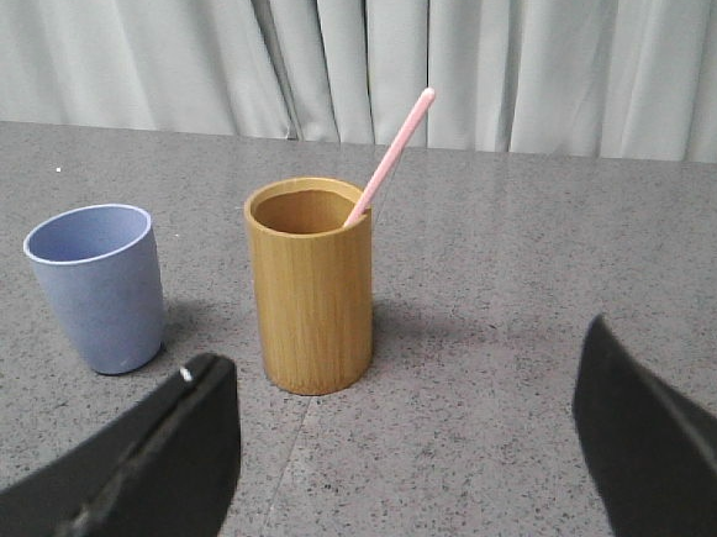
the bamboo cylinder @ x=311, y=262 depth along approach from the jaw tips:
23.7 centimetres
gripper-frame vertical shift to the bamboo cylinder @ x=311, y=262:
7.8 centimetres down
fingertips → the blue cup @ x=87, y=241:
39.3 centimetres
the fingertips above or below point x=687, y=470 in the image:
above
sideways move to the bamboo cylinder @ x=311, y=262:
5.3 centimetres to the left
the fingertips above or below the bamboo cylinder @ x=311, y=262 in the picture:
below
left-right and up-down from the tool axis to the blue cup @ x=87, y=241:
22.4 centimetres to the left and 9.4 centimetres down
